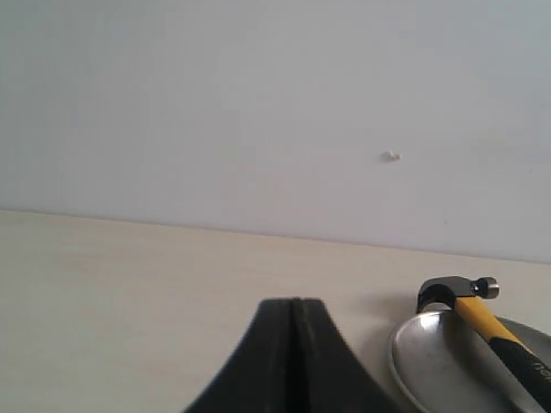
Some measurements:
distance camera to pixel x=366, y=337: 52.8 cm
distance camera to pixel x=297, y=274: 62.7 cm
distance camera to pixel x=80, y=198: 68.6 cm
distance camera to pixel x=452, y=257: 71.5 cm
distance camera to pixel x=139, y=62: 60.7 cm
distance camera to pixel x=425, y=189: 67.9 cm
